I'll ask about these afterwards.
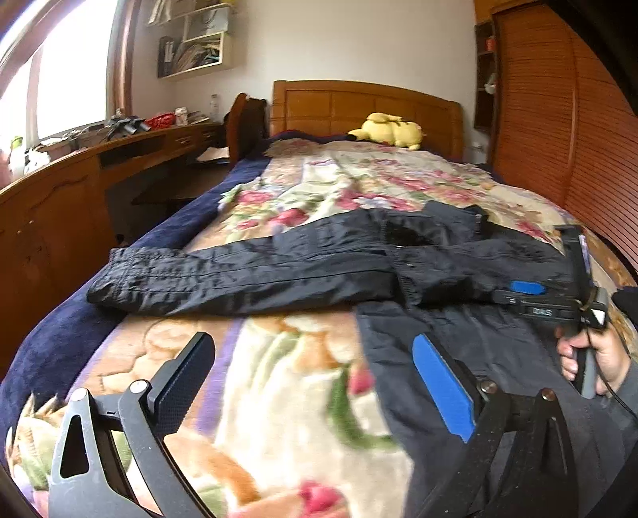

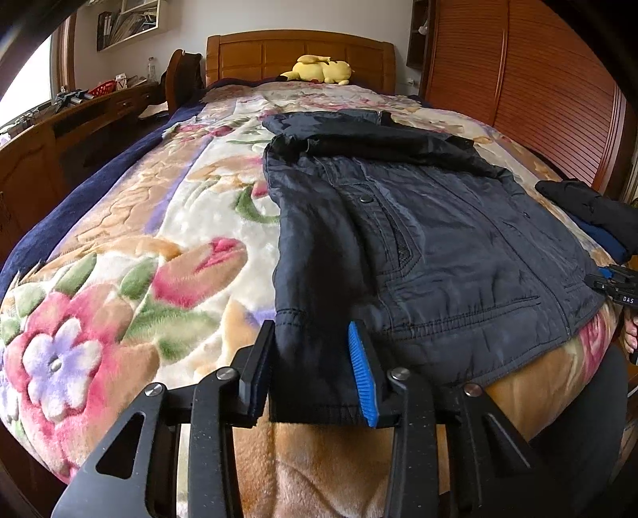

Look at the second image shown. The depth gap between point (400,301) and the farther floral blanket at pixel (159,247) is 5.5 centimeters.
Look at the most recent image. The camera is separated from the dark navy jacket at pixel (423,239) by 19.0 centimeters.
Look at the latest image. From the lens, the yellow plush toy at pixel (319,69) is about 119.3 centimeters away.
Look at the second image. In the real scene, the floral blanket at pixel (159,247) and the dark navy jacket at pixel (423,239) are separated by 23.3 centimeters, point to point.
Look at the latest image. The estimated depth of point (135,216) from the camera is 23.9 centimeters.
